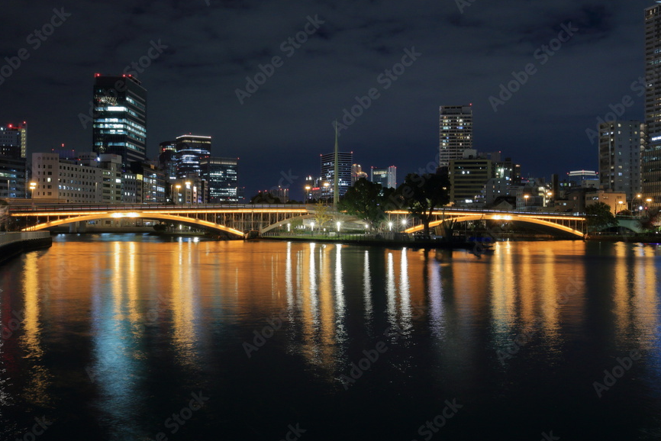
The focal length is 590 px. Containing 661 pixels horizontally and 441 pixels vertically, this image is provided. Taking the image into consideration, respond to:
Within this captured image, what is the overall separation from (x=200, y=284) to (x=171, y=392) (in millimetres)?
18446

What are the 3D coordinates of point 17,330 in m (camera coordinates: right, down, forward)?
(-8.35, 2.94, 15.73)

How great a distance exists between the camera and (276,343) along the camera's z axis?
558 inches

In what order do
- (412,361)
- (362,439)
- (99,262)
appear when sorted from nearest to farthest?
(362,439) → (412,361) → (99,262)

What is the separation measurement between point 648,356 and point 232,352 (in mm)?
9122

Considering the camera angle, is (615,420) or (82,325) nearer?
(615,420)

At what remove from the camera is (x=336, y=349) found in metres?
13.6

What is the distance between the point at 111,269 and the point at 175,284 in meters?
11.9

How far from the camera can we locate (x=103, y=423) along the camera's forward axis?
863cm

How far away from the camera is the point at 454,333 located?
15541 mm

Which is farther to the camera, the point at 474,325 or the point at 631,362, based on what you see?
the point at 474,325

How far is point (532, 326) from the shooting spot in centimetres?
1673

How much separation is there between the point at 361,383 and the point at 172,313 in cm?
953

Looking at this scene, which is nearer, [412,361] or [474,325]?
[412,361]

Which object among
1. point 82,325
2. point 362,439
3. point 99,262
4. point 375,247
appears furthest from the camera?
point 375,247

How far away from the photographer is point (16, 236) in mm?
60311

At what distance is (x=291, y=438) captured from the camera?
8.33 metres

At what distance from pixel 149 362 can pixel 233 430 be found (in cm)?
437

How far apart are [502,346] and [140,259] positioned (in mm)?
39580

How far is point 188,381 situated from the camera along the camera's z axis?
35.3 feet

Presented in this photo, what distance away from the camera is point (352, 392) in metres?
10.2

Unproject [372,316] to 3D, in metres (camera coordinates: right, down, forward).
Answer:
(1.31, 2.96, 18.37)

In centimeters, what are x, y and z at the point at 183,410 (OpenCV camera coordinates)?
(-229, 296, 923)
